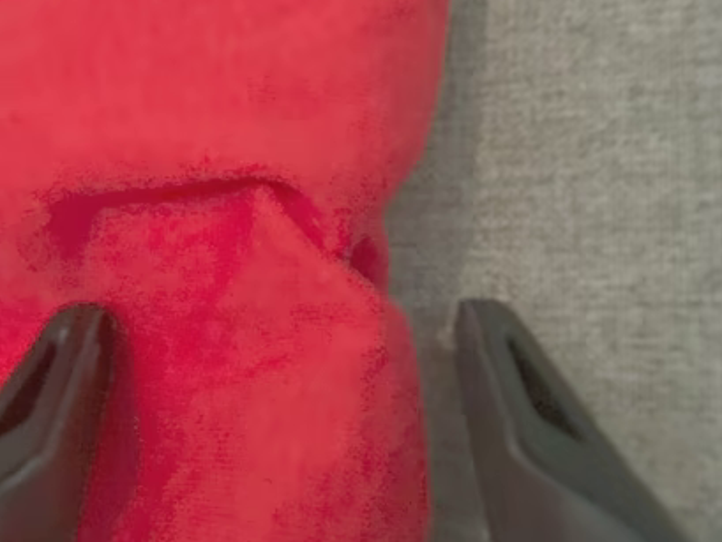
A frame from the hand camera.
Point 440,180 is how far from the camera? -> approximately 11.9 cm
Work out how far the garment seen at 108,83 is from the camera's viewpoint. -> approximately 10.2 cm
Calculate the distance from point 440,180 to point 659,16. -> approximately 3.3 cm
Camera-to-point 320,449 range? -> approximately 9.5 cm
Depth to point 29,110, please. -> approximately 10.3 cm
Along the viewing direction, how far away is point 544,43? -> approximately 11.9 cm
